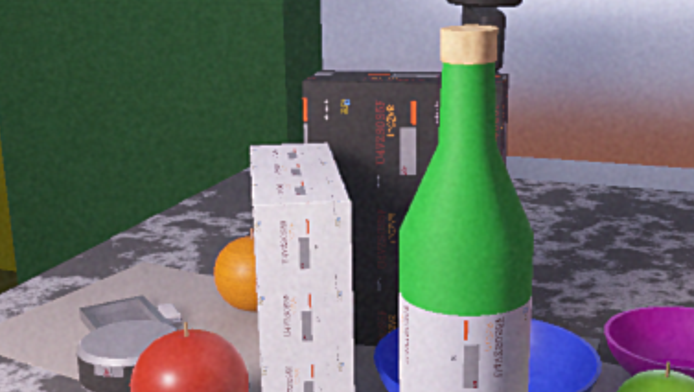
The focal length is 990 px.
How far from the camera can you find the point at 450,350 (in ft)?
1.795

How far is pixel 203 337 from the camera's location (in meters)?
0.699

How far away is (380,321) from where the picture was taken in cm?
85.4

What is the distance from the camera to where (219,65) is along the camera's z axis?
1935 millimetres

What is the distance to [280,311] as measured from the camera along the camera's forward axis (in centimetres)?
65.6

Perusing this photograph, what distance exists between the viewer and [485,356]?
54.7 cm

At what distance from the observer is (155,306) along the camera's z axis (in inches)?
37.86

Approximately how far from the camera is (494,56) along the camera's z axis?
1.741ft
